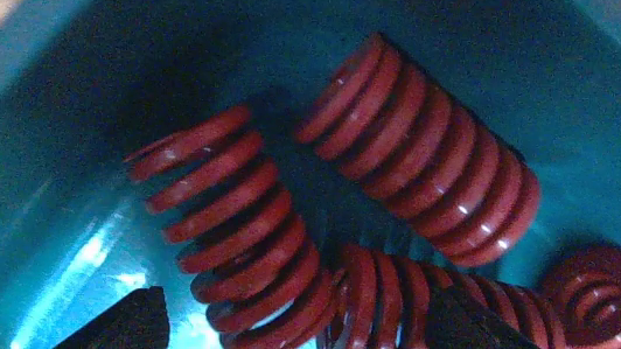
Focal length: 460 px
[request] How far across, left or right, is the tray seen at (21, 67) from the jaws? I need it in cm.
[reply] left: 3 cm
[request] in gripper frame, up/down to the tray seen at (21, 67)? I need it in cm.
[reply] up: 6 cm
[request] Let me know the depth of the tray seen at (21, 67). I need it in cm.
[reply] 5 cm
